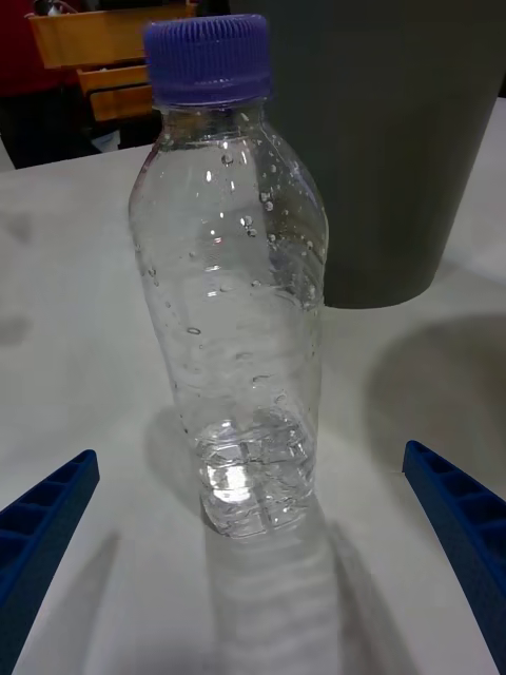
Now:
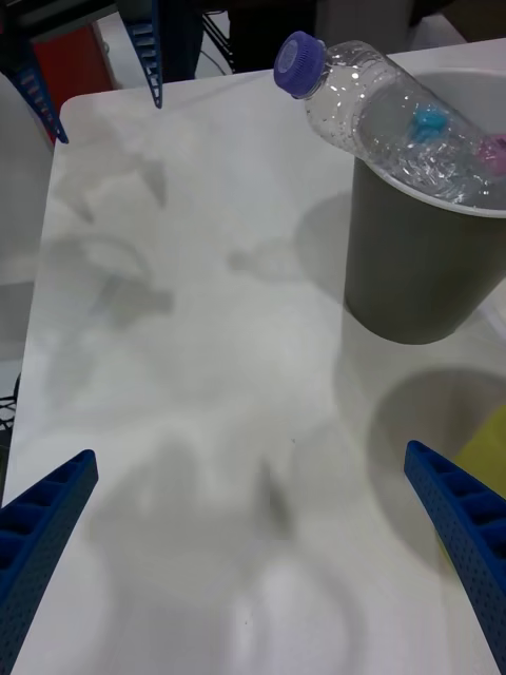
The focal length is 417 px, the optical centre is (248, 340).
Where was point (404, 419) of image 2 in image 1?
[412, 393]
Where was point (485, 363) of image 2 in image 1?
[488, 307]
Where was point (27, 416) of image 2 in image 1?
out of view
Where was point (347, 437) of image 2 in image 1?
[331, 439]
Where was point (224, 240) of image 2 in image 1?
[106, 259]
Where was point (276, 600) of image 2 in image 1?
out of view
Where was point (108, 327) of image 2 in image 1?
out of view
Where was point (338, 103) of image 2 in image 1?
out of view
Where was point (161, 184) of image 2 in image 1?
[27, 228]
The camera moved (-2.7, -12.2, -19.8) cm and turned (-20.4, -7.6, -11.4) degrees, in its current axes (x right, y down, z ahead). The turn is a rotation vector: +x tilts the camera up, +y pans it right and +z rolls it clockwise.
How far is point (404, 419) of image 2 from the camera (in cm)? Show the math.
Same point in image 1: (412, 393)
Lens distortion: small
With the camera's turn undone = (412, 393) rotated by (20.4, 7.6, 11.4) degrees = (481, 282)
Shift in y = 282 − 419 = -137 px
Pixels from centre = 282 − 340 = -58 px
Depth = (focal length × move down − pixels from centre × move ahead) ÷ shift = (417 × (-12.2) − (-58) × (-19.8)) ÷ (-137) = (-5087.4 − 1148.4) ÷ (-137) = -6235.8 ÷ (-137) = 45.5 cm
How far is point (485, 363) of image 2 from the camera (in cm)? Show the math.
Same point in image 1: (488, 307)
Lens distortion: small
With the camera's turn undone = (488, 307) rotated by (20.4, 7.6, 11.4) degrees = (611, 202)
Shift in y = 202 − 363 = -161 px
Pixels from centre = 202 − 340 = -138 px
Depth = (focal length × move down − pixels from centre × move ahead) ÷ shift = (417 × (-12.2) − (-138) × (-19.8)) ÷ (-161) = (-5087.4 − 2732.4) ÷ (-161) = -7819.8 ÷ (-161) = 48.6 cm
